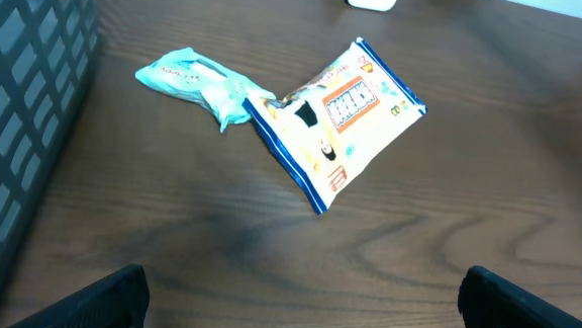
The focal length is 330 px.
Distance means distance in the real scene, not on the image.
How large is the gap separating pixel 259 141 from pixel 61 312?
0.286 meters

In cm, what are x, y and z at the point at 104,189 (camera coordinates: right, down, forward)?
(-15.9, 2.2, 28.5)

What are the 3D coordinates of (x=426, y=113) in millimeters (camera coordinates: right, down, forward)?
(184, -68, 436)

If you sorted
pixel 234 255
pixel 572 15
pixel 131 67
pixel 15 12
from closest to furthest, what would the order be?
1. pixel 15 12
2. pixel 234 255
3. pixel 131 67
4. pixel 572 15

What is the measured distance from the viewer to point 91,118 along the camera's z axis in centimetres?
31.6

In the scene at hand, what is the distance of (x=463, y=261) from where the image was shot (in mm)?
334

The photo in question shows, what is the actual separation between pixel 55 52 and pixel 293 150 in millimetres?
200

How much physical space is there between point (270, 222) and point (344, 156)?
0.346 feet

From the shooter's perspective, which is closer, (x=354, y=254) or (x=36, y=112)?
(x=36, y=112)

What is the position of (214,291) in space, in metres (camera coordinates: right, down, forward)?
(-0.061, 0.102, 0.265)

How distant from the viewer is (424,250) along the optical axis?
33.0cm

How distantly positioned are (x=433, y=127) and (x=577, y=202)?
8.47 inches

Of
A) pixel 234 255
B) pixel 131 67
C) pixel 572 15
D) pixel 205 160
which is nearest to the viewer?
pixel 234 255

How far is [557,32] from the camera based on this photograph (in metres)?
0.676

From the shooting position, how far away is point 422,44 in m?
0.524

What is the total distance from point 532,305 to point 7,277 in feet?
1.005

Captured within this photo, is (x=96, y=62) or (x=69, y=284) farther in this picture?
(x=96, y=62)

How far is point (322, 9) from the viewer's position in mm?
506

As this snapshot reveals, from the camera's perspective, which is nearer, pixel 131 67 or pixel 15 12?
pixel 15 12

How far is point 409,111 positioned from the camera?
39.6 cm

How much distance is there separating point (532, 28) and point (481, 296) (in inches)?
31.20

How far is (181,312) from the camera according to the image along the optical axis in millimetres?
252

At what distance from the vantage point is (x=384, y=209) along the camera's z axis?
1.128 ft
